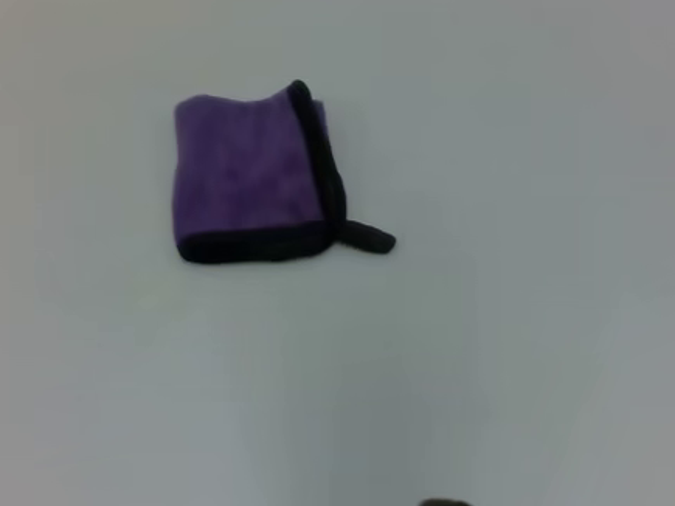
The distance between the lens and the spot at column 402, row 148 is 0.632m.
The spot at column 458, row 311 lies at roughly 0.575m from the camera.
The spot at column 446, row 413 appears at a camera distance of 0.542m.
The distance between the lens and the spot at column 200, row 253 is 0.571m.
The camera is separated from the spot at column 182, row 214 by 0.576m.
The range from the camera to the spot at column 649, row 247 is 0.608m.
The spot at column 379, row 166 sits 0.623m from the camera.
